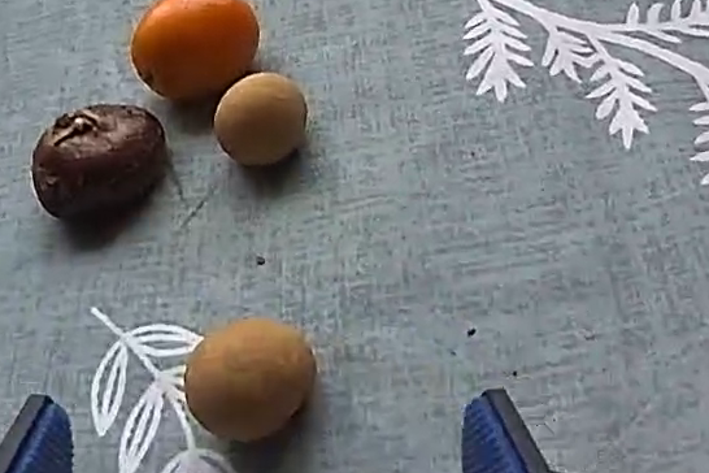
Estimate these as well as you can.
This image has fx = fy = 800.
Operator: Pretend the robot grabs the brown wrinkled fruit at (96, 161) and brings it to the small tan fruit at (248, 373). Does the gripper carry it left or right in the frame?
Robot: right
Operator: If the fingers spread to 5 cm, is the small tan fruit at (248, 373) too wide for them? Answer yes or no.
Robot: no
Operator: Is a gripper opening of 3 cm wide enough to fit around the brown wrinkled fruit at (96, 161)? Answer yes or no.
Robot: no
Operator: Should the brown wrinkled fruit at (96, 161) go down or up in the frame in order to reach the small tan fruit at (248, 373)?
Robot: down
